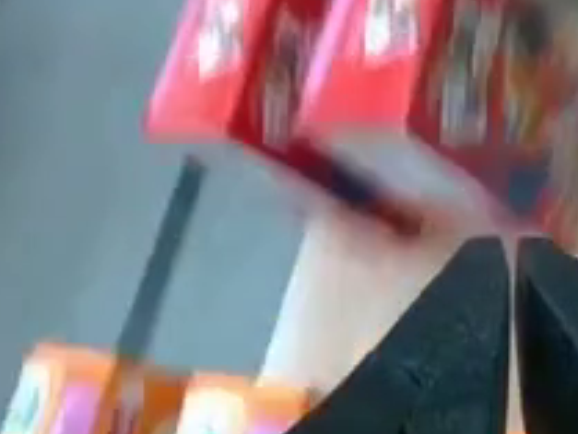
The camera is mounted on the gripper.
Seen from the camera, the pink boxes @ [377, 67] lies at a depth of 24.9 cm.
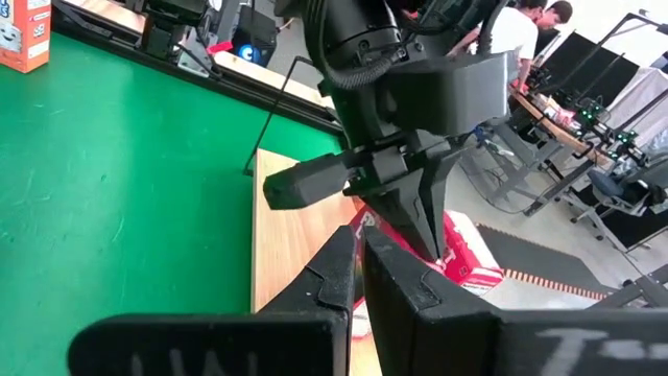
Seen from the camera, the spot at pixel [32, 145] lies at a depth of 34.3 cm.
